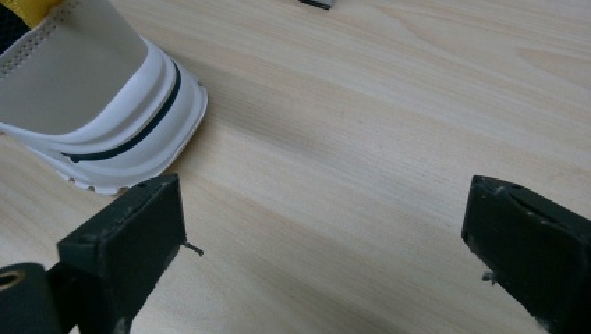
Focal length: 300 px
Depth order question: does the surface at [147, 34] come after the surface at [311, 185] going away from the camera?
yes
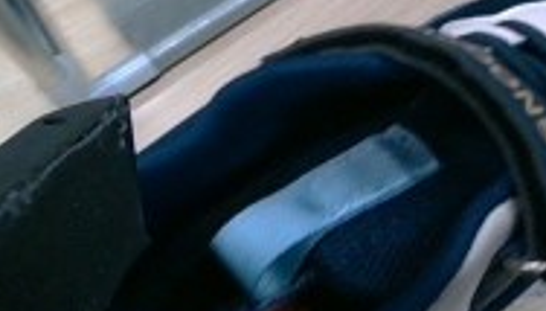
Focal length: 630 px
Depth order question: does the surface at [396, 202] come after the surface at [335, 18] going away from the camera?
no
